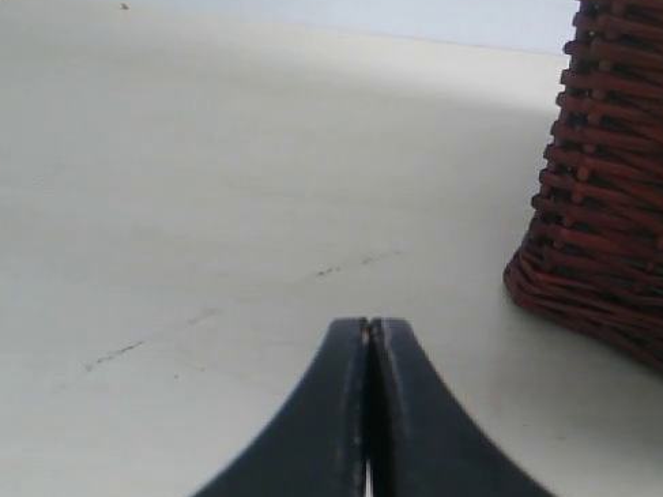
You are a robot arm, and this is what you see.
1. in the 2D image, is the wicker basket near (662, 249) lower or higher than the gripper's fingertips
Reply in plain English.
In the 2D image, the wicker basket near (662, 249) appears higher than the gripper's fingertips.
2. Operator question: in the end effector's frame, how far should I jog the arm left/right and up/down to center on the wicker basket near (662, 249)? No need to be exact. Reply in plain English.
Move 12 centimeters to the right and 5 centimeters down.
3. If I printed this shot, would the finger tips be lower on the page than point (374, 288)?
Yes.
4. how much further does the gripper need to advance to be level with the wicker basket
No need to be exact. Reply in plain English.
15 centimeters along the approach axis.
